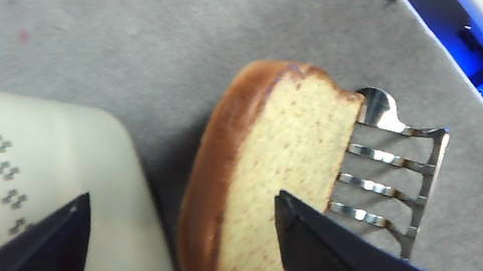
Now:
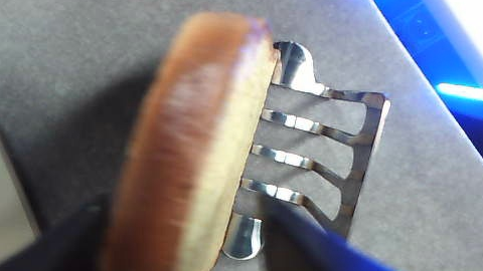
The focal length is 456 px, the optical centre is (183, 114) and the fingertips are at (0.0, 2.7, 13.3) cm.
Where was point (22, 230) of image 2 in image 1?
[154, 231]
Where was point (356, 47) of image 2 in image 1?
[434, 93]
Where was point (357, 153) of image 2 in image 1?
[425, 179]
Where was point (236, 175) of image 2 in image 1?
[314, 190]
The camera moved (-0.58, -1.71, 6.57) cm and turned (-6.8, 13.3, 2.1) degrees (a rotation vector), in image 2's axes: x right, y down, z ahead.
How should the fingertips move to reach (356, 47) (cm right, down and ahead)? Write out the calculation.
Same point in image 1: (434, 93)
Lens distortion: small
Corrected for the turn = (434, 93) rotated by (6.8, -13.3, -2.1) degrees = (310, 36)
Shift in x = 310 - 356 = -46 px
Pixels from centre = 310 - 183 = 127 px
Depth = (focal length * move right - pixels from centre * move ahead) / shift = (456 * (-0.58) - 127 * 6.57) / (-46) = (-264.48 - 834.39) / (-46) = -1098.87 / (-46) = 23.9 cm
Right of the camera = (x - centre x) * depth / focal length = (356 - 183) * 23.9 / 456 = 9.1 cm
Down from the camera = (y - centre y) * depth / focal length = (47 - 114) * 23.9 / 456 = -3.5 cm
Offset = (right, down, depth) - fingertips = (9.1, -3.5, 23.9) - (0.0, 2.7, 13.3) = (9.1, -6.2, 10.6) cm
Between the fingers? no
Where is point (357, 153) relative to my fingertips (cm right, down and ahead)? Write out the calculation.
Same point in image 1: (425, 179)
Lens distortion: small
Corrected for the turn = (425, 179) rotated by (6.8, -13.3, -2.1) degrees = (302, 115)
Shift in x = 302 - 357 = -55 px
Pixels from centre = 302 - 183 = 119 px
Depth = (focal length * move right - pixels from centre * move ahead) / shift = (456 * (-0.58) - 119 * 6.57) / (-55) = (-264.48 - 781.83) / (-55) = -1046.31 / (-55) = 19.0 cm
Right of the camera = (x - centre x) * depth / focal length = (357 - 183) * 19.0 / 456 = 7.2 cm
Down from the camera = (y - centre y) * depth / focal length = (153 - 114) * 19.0 / 456 = 1.6 cm
Offset = (right, down, depth) - fingertips = (7.2, 1.6, 19.0) - (0.0, 2.7, 13.3) = (7.2, -1.1, 5.7) cm
Between the fingers? no
